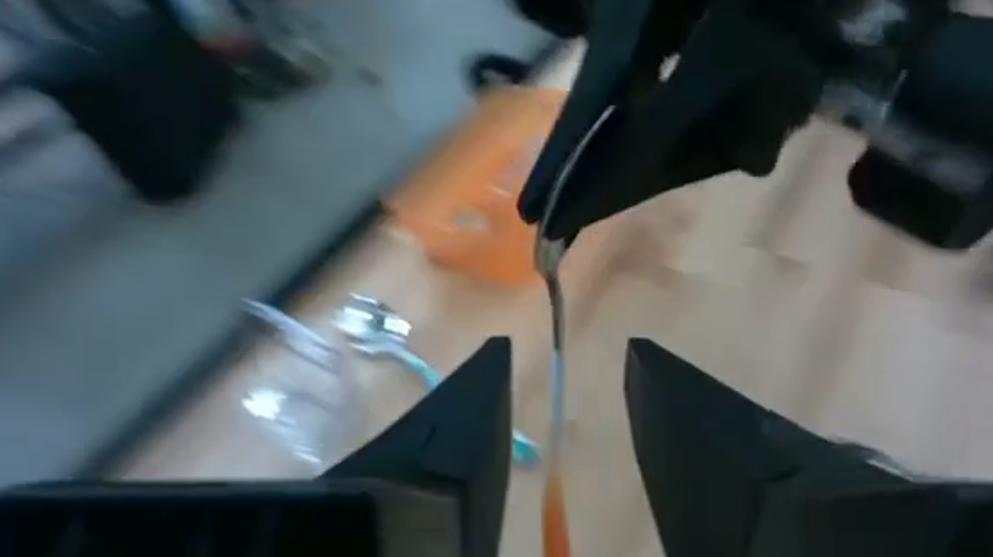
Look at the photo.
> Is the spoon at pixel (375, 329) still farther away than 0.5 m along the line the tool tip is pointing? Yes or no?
No
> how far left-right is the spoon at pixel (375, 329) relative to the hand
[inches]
4.8 left
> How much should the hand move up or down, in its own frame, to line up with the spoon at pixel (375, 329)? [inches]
5.9 down
